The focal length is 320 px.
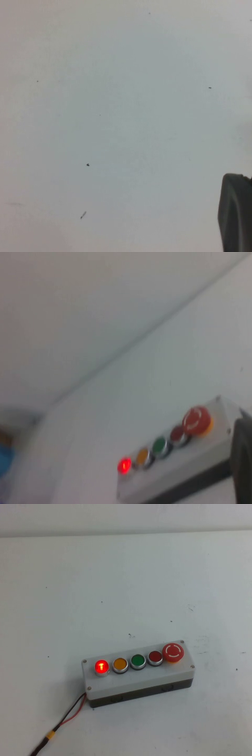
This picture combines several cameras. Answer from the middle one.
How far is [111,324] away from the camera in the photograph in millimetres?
837

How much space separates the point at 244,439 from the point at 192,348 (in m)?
0.57

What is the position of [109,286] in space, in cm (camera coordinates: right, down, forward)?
(-3.9, -21.9, 76.3)

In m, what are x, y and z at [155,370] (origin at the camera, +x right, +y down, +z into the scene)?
(0.067, -0.017, 0.723)

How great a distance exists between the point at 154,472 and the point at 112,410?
1.248ft

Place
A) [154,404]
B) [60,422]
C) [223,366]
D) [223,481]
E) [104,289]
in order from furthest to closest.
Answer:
[60,422]
[104,289]
[154,404]
[223,366]
[223,481]

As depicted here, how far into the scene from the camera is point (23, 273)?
75.8 centimetres

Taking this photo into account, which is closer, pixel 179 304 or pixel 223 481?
pixel 223 481

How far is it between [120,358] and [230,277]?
0.39 metres

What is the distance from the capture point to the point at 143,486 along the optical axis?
420 millimetres

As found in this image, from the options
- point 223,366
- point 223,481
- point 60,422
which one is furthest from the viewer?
point 60,422

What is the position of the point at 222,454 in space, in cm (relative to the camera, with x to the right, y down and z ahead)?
(11.1, 8.8, 36.4)

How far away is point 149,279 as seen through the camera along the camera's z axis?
74.5 cm

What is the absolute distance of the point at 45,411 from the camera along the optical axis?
1.10 metres

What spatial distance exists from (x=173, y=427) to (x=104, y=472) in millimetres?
286

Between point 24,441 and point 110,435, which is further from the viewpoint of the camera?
point 24,441

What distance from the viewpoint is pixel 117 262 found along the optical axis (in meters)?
0.72

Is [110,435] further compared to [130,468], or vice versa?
[110,435]

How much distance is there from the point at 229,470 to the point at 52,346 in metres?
0.65

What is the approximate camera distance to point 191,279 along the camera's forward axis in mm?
738

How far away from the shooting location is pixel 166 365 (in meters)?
0.69

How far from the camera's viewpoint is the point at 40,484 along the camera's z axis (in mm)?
873

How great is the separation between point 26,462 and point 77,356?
1.415ft
